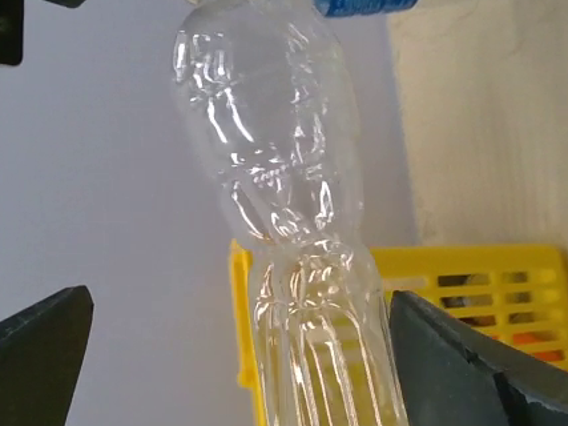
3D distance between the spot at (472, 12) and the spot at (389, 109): 8.5 in
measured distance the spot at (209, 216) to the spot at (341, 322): 20.4 in
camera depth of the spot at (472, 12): 19.1 in
